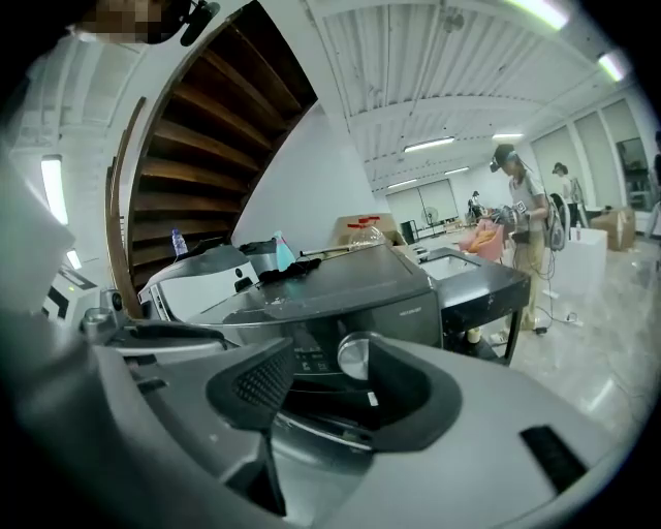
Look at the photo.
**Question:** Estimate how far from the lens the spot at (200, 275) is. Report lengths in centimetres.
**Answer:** about 54.9 cm

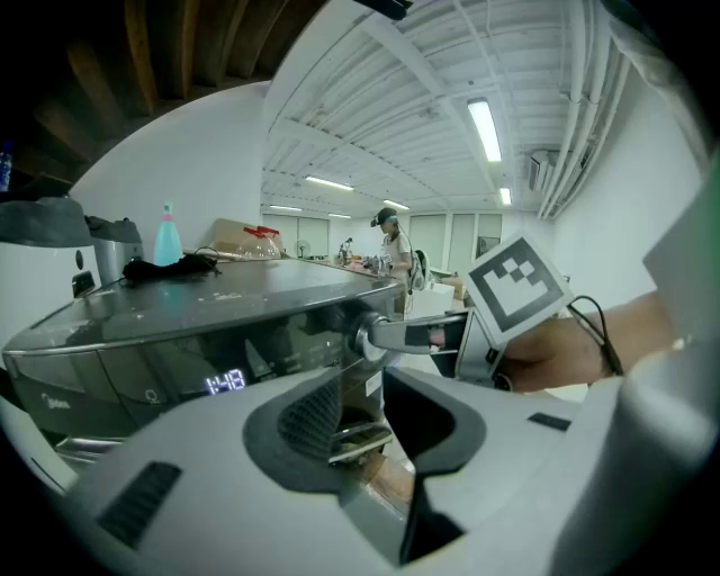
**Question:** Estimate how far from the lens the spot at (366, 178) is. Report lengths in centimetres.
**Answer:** about 362.1 cm

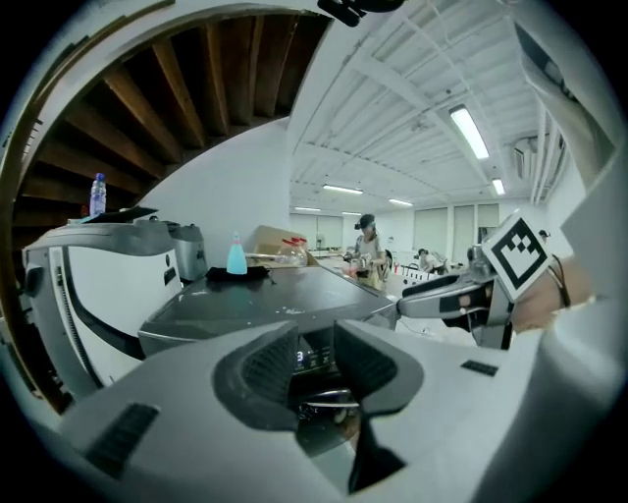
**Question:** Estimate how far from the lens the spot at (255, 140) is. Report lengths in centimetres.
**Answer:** about 136.6 cm

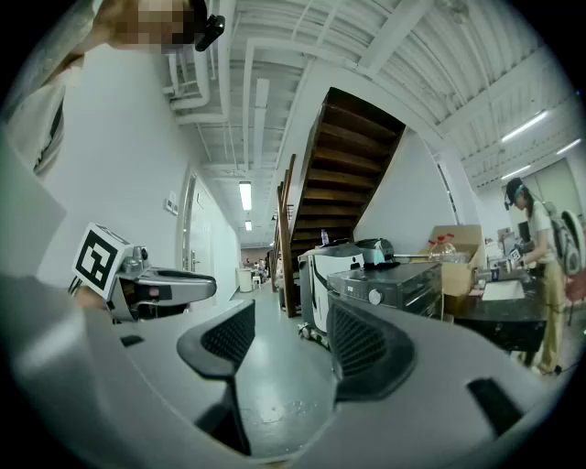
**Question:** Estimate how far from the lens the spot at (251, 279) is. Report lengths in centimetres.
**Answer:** about 439.0 cm

